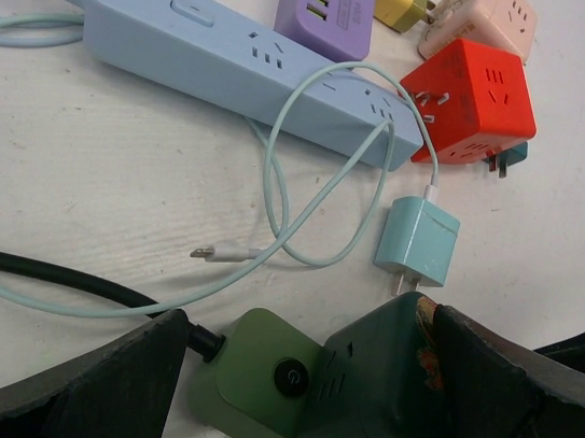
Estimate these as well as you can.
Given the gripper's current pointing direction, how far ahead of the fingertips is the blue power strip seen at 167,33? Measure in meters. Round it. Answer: approx. 0.10 m
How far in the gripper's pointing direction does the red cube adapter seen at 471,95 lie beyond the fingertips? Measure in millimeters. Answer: approx. 145 mm
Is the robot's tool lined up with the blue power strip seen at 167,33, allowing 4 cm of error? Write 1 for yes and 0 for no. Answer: 0
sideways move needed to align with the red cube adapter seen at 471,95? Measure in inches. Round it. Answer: right 4 in
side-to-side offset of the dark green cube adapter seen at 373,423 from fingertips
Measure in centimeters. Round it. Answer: right 2 cm
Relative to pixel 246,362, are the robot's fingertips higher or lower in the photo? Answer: higher
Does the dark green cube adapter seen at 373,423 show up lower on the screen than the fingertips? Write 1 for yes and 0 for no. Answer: 1
